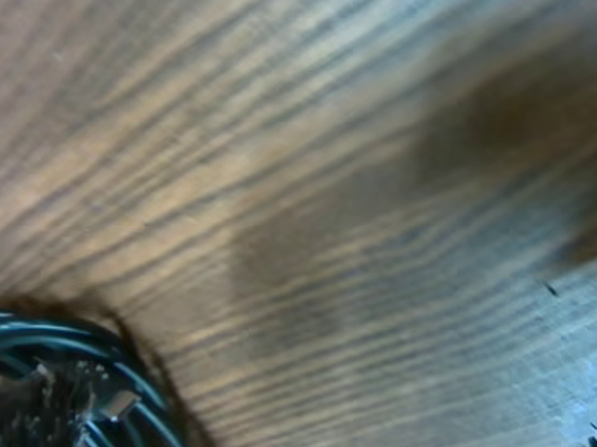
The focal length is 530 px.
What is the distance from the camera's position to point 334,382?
6.04 inches

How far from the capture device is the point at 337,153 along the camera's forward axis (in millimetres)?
129

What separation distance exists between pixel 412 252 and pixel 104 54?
97 mm

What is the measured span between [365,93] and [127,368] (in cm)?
11.8

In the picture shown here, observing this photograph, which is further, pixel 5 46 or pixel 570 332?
pixel 5 46

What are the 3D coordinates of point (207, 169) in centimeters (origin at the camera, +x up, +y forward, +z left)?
(1.5, 14.5, 2.4)

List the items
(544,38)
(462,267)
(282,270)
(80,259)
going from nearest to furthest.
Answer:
1. (544,38)
2. (462,267)
3. (282,270)
4. (80,259)

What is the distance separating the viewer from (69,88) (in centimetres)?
15.3

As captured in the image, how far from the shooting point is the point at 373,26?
115 mm

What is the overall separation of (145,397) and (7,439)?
10.4 centimetres

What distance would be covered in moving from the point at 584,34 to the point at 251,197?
0.287ft

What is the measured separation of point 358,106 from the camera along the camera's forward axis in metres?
0.123

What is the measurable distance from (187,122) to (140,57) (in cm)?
2.1

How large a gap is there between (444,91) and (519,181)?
0.026 meters

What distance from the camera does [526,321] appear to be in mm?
125

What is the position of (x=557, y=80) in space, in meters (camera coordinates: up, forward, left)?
(0.030, 0.104, -0.054)

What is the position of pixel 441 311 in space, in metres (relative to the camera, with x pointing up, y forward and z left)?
(-0.022, 0.133, -0.037)

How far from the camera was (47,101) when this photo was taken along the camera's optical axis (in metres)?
0.157

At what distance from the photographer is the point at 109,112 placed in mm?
150

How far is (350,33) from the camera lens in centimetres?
11.7

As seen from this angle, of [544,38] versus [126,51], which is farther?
[126,51]

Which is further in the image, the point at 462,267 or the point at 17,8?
the point at 17,8

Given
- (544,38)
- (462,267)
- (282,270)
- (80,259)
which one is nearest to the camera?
(544,38)
